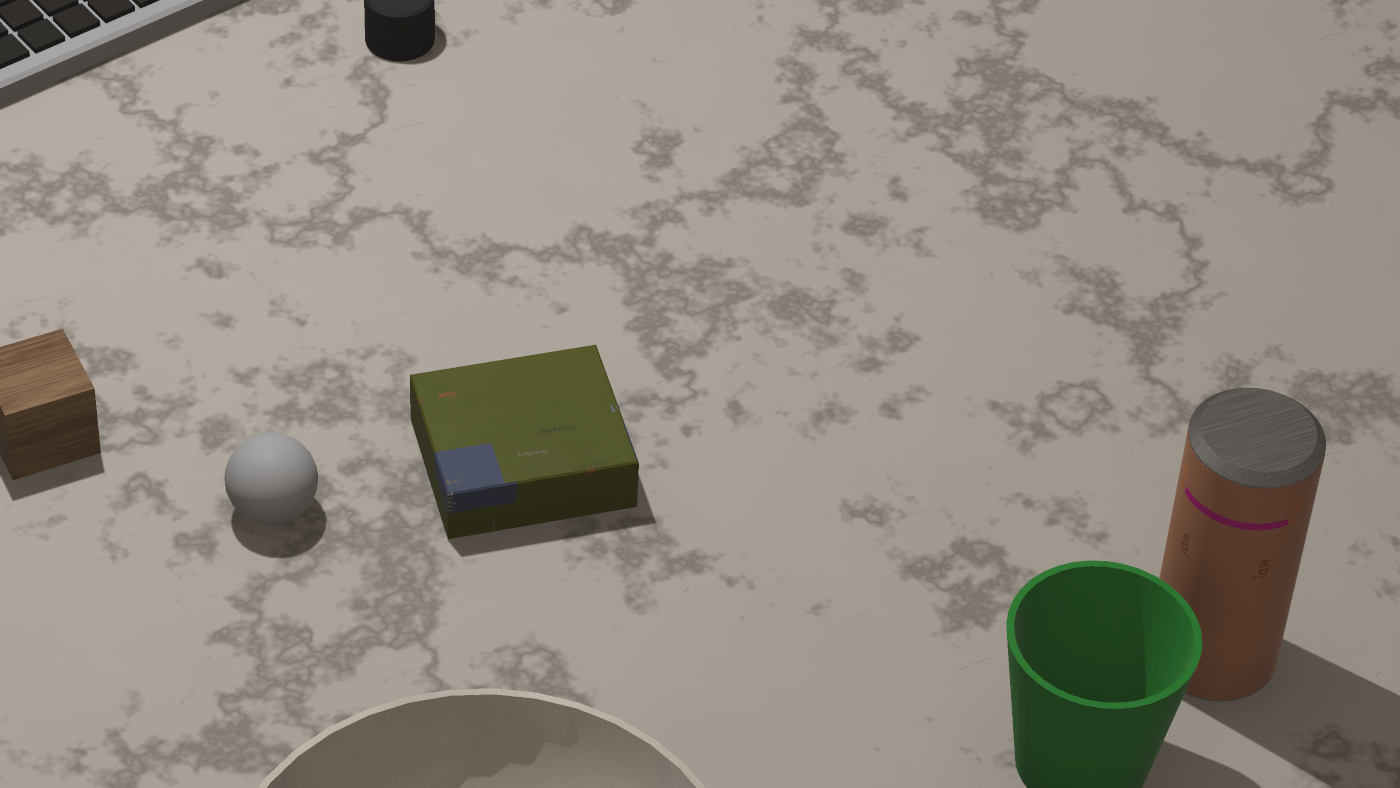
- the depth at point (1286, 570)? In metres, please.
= 1.50
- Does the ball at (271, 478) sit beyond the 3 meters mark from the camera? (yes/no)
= No
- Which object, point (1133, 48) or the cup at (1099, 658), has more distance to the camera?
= point (1133, 48)
